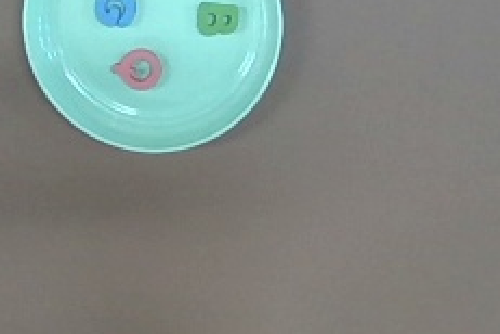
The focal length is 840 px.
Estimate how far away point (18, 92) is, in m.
0.680
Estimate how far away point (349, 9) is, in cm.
65.5
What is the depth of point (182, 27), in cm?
65.9
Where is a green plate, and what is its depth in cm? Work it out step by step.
Position in the image: (152, 1)
Endpoints: (24, 23), (282, 23)
Apparent size = 282 - 24 = 258 px
Real size ~ 19.7 cm
Depth = focal length * real size / apparent size = 840 * 19.7 / 258 = 64.1 cm
